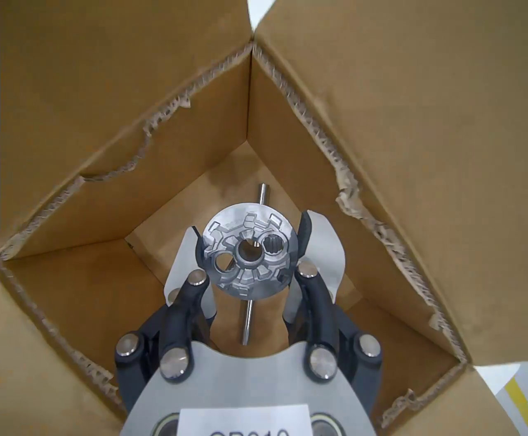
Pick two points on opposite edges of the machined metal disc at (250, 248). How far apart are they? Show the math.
Physical size ≈ 6.1 cm
Edges: (225, 292), (274, 209)
Size in the image = sqrt((274 - 225)^2 + (292 - 209)^2) = 96 px
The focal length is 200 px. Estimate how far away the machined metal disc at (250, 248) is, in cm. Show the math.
Depth = focal length * physical size / size in the image = 200 * 6.1 / 96 = 12.7 cm
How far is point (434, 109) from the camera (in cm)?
9.7
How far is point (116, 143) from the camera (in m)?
0.125
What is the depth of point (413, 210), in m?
0.125
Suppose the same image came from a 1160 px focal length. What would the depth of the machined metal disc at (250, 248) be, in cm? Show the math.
Depth = focal length * physical size / size in the image = 1160 * 6.1 / 96 = 73.7 cm
